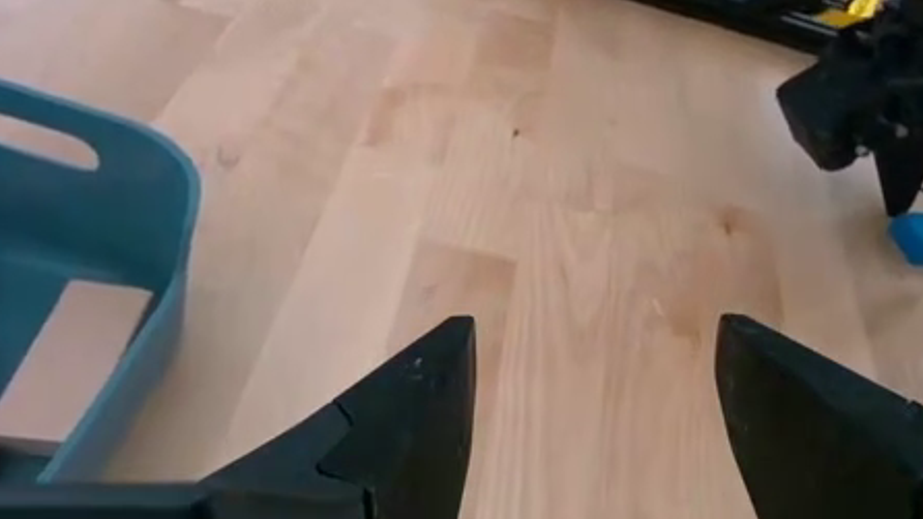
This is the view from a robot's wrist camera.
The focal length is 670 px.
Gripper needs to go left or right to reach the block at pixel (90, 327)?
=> Left
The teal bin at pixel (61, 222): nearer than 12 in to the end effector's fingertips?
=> Yes
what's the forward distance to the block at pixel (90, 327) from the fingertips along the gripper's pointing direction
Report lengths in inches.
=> 4.5 in
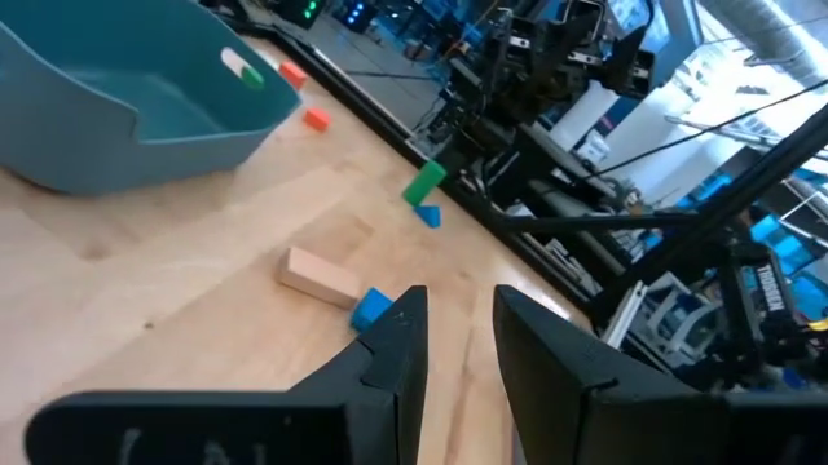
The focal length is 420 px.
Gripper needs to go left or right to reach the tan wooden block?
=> Left
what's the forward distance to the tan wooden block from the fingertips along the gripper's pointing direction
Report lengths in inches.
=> 7.1 in
